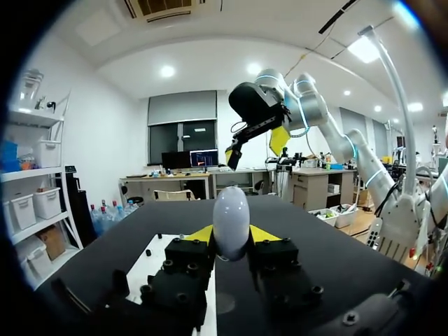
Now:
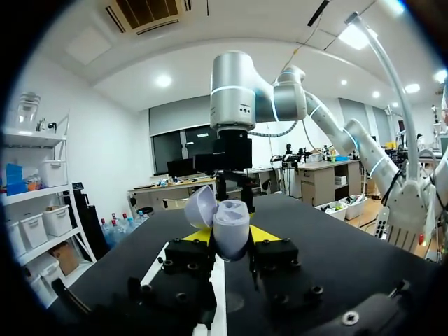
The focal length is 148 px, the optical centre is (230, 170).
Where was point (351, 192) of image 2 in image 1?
[342, 201]
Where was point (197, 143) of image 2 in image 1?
[193, 137]
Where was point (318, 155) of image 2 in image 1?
[313, 161]
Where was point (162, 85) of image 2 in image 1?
[166, 75]
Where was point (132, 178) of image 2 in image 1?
[125, 166]
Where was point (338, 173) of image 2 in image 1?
[332, 181]
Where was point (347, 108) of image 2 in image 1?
[347, 119]
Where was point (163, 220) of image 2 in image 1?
[154, 211]
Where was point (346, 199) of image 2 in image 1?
[337, 207]
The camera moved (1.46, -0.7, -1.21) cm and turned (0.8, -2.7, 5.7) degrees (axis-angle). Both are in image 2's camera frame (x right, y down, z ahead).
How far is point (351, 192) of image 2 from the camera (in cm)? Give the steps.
In image 1: (342, 201)
Lens distortion: too large to triangulate
Depth by eye ≈ 164.5 cm
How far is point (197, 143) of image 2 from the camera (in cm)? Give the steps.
In image 1: (193, 137)
Lens distortion: small
Corrected for the turn = (193, 137) rotated by (-0.8, 2.7, -5.7) degrees = (197, 143)
Shift in x = 197 − 197 = 0 px, too small to triangulate
Depth by eye ≈ 308.6 cm
